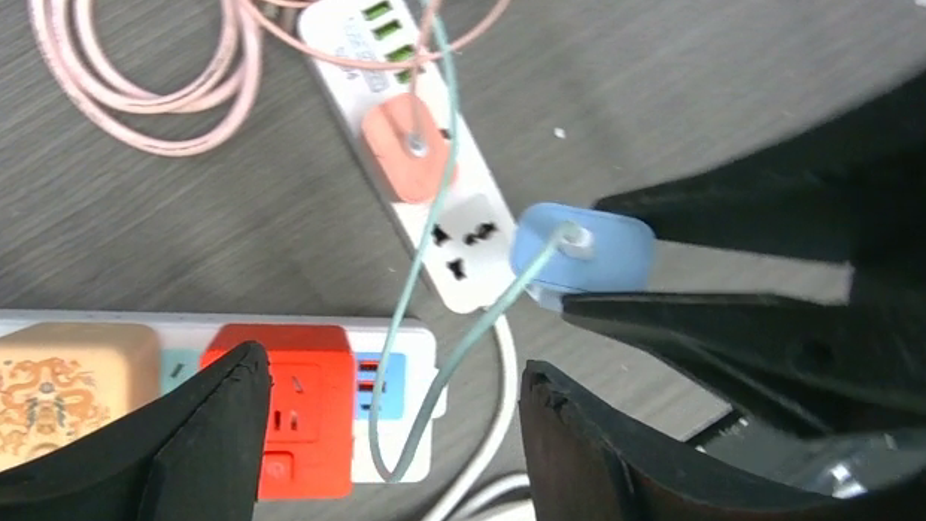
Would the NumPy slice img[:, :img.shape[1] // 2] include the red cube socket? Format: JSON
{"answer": "yes"}

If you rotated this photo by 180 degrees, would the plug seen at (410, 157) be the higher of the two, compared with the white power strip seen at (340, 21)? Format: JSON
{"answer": "yes"}

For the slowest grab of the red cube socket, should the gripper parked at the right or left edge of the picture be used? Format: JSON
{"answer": "right"}

